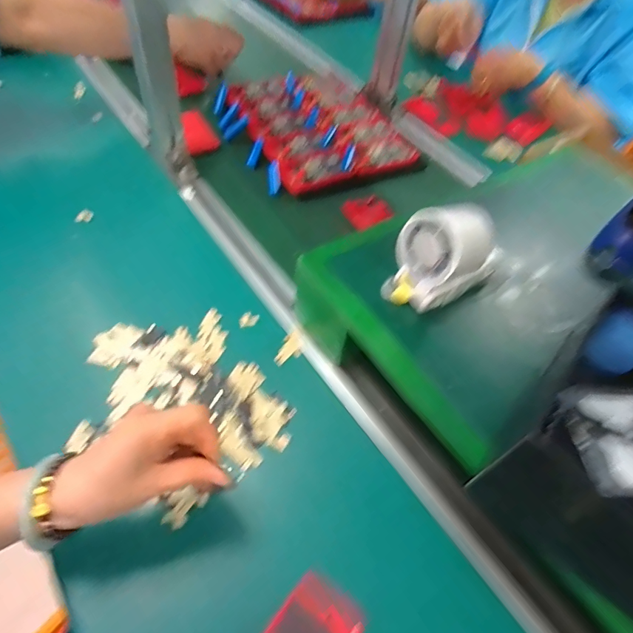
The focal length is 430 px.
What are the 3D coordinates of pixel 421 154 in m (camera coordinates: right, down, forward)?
(0.183, -0.282, 0.747)

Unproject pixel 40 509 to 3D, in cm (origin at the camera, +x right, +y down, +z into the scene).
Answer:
(-17.7, 12.4, 27.7)

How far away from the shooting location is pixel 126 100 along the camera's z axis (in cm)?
74.3

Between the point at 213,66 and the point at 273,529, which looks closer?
the point at 273,529

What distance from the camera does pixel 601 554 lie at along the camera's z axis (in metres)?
0.395

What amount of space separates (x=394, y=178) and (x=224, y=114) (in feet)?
1.030

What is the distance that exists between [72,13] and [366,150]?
46.6 centimetres

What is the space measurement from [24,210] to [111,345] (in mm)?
366

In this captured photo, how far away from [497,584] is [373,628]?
116mm

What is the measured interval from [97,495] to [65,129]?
27.26 inches

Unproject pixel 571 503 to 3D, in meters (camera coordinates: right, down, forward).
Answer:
(0.249, 0.183, 0.421)

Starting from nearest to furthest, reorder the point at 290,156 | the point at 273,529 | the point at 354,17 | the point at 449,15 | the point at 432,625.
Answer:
the point at 432,625, the point at 273,529, the point at 290,156, the point at 449,15, the point at 354,17

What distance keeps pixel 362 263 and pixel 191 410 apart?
240 mm

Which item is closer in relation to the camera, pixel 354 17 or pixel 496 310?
pixel 496 310

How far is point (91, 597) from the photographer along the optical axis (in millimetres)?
372

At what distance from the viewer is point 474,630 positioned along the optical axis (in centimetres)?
35.7

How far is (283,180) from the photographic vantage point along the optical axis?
2.169ft

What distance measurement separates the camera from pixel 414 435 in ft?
1.513

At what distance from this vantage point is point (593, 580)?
0.392 metres

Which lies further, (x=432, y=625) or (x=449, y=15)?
(x=449, y=15)

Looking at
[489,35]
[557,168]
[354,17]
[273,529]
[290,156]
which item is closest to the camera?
[273,529]

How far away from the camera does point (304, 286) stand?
1.530 feet

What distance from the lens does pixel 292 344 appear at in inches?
19.85
